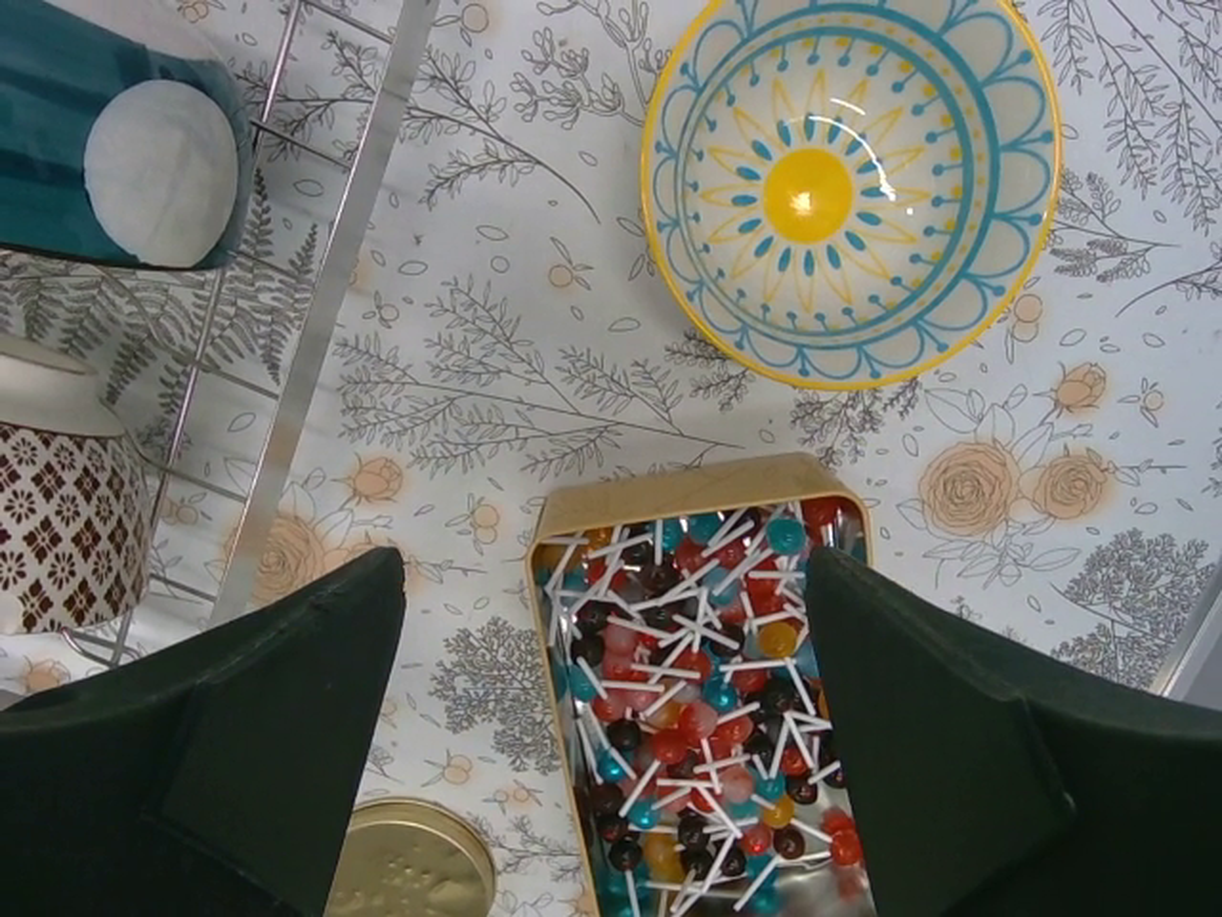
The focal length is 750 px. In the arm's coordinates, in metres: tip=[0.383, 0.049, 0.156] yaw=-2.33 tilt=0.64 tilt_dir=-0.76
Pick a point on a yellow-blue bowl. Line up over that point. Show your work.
Yellow-blue bowl: at (850, 182)
Going straight down, the gripper lands at: (608, 432)
Offset right in the picture ~ 0.082 m
Offset up in the picture ~ 0.091 m
Picture right, in the arm's axes = (cos(yaw), sin(yaw)) = (cos(-2.33), sin(-2.33)) = (-0.688, -0.725)
Picture up, in the arm's axes = (-sin(yaw), cos(yaw)) = (0.725, -0.688)
Move = offset right * picture right + offset up * picture up = 0.082 * (-0.688, -0.725) + 0.091 * (0.725, -0.688) = (0.010, -0.122) m
New position = tip + move = (0.383, 0.049) + (0.010, -0.122) = (0.393, -0.073) m
Length of the move = sqrt(0.010**2 + (-0.122)**2) = 0.122 m
Lined up to begin with (within 0.02 m)? 0.122 >= 0.02, so no
